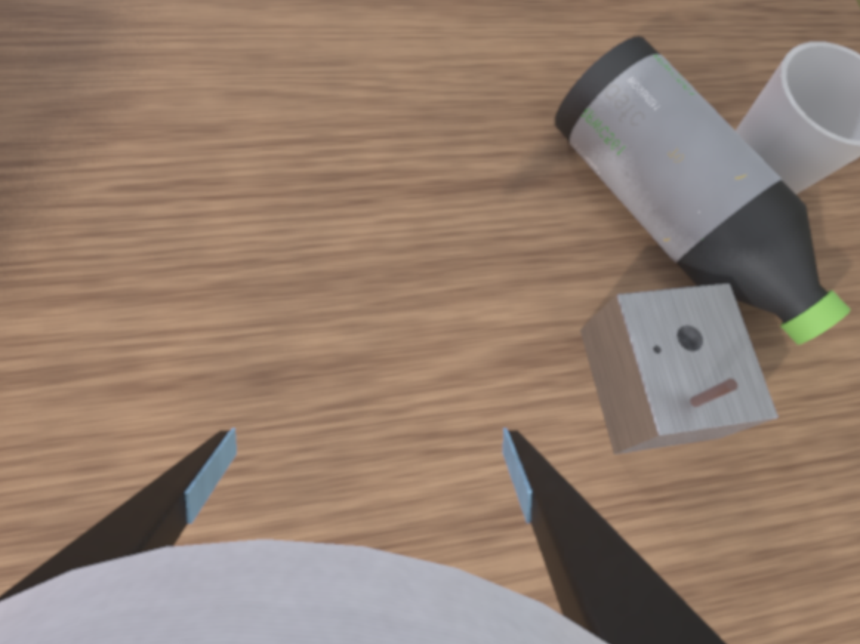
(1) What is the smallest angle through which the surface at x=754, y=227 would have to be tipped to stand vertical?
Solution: 57 degrees.
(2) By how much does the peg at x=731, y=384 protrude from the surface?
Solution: 3 centimeters.
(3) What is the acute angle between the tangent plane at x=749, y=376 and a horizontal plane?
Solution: 0 degrees.
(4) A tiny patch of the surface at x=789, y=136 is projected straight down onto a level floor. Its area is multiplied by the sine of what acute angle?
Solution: 8 degrees.
